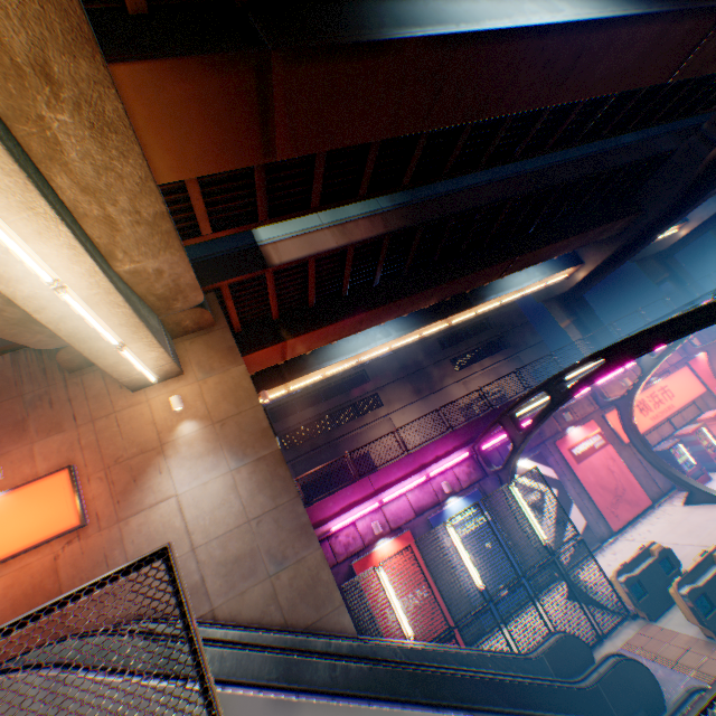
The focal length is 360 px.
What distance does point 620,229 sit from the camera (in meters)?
25.3

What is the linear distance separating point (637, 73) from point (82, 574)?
69.1 ft

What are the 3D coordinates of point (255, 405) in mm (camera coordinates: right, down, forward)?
(-3223, 1497, 11273)

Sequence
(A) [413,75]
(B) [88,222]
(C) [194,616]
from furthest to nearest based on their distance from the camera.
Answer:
(A) [413,75] → (B) [88,222] → (C) [194,616]

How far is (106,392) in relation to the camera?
423 inches

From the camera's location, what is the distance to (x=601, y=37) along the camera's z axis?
9094mm

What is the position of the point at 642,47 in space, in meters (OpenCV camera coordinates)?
(8.05, -8.77, 10.12)

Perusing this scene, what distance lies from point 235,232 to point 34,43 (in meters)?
7.02

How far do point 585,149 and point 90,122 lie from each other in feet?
76.6

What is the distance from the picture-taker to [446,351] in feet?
138

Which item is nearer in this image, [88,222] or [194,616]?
[194,616]

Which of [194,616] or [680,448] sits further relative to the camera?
[680,448]

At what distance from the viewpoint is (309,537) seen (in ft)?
33.0

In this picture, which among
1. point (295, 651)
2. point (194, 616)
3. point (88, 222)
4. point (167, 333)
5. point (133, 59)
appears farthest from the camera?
point (167, 333)

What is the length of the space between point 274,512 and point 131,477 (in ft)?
13.4

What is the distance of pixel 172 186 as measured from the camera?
29.6 feet

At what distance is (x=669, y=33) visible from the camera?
398 inches

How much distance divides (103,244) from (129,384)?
4919mm

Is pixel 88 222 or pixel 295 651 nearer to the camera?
pixel 88 222

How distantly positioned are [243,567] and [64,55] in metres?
10.6

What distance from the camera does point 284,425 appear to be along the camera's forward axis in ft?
117

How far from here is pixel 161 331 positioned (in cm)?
1014

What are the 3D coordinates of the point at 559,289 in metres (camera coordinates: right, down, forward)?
(17.79, -6.06, 31.53)
